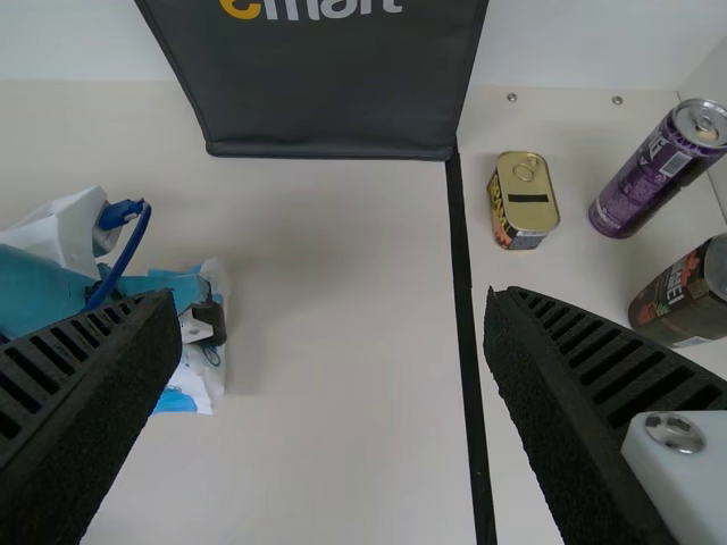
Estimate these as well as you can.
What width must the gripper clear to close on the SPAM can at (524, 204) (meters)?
0.06 m.
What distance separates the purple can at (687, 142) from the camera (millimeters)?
369 mm.
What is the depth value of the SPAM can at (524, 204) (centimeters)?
46 cm.
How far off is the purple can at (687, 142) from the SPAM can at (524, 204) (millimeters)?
145 mm.
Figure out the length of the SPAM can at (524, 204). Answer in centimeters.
11 cm.
